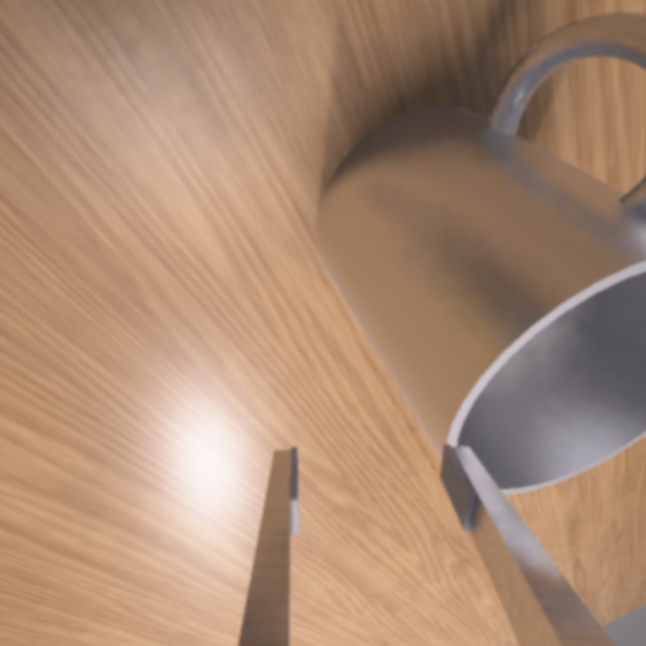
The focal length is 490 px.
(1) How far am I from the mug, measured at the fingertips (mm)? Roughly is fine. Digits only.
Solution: 60
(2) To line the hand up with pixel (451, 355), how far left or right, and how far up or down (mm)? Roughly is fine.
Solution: right 22; up 13
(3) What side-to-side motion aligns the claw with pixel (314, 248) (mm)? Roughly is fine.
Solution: left 7
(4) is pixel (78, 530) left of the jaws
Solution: Yes
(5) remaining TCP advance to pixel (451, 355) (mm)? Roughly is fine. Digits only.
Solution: 23
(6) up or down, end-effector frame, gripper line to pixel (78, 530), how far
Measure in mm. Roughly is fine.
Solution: down 139
